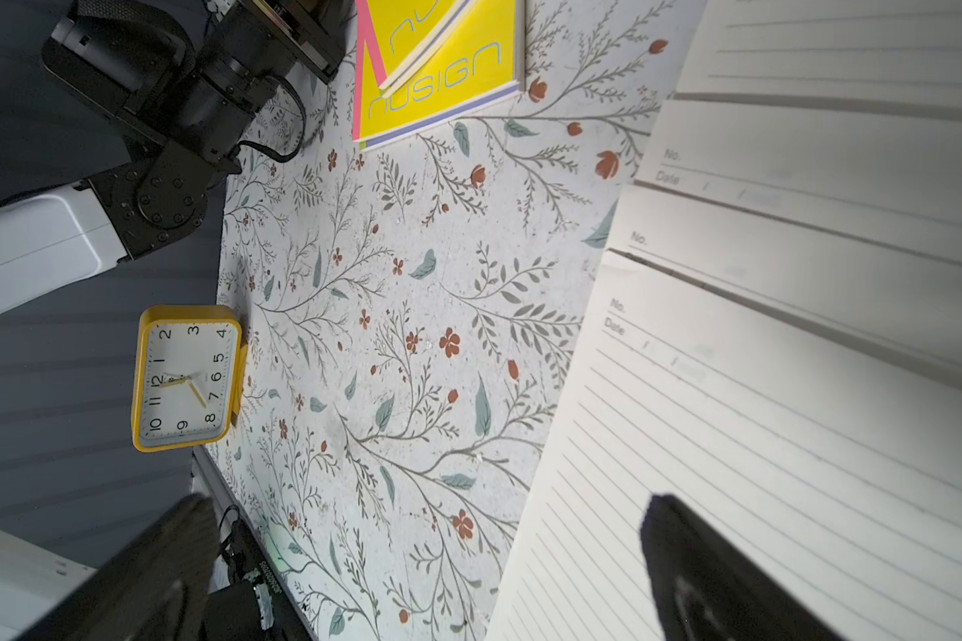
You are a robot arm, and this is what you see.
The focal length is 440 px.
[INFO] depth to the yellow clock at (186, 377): 495 mm
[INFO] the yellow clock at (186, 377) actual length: 155 mm
